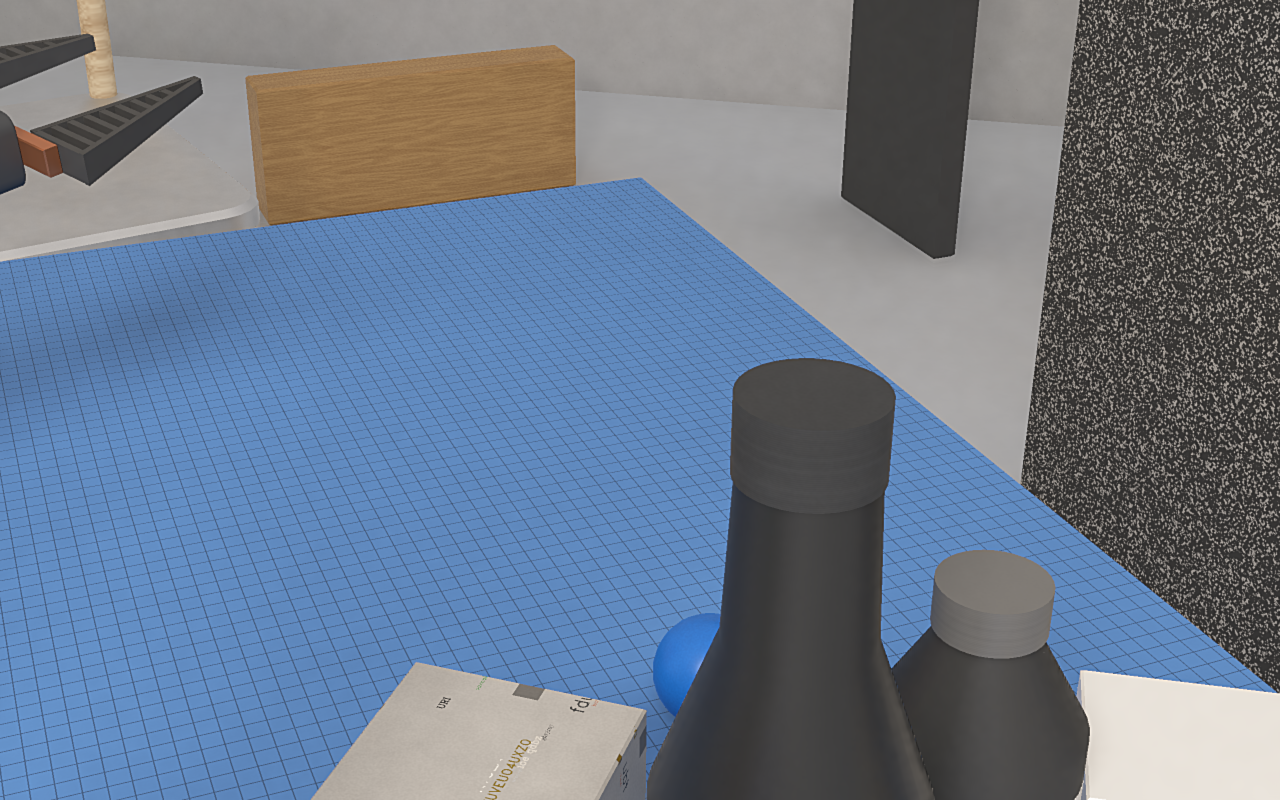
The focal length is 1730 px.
depth of the bottle at 993,686

Close to 42.9 centimetres.

Which one is closer to the lens, the surface at 450,514 or the surface at 866,721, in this image?

The closer one is the surface at 866,721.

How far does the surface at 947,782 lie from the point of view of this shot?

I'd say 43.0 centimetres.

